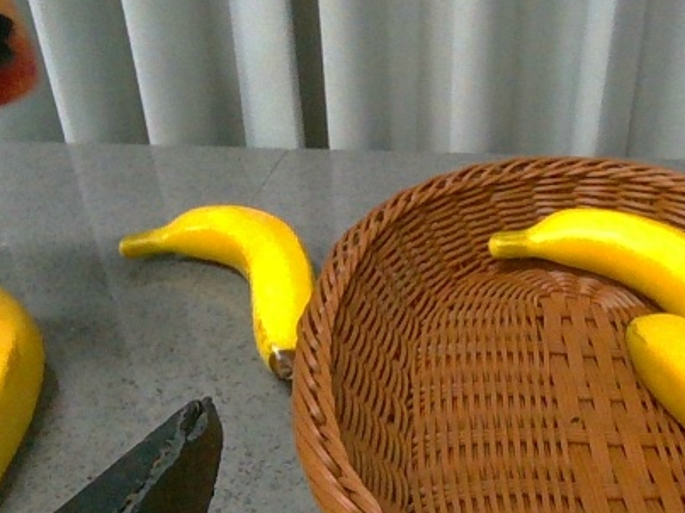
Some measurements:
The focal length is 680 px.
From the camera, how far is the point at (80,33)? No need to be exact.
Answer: ~65 cm
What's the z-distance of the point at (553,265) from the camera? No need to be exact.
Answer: ~40 cm
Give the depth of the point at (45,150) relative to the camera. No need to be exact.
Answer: ~67 cm
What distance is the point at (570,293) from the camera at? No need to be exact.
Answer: ~38 cm
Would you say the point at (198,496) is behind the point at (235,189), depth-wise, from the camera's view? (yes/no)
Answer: no
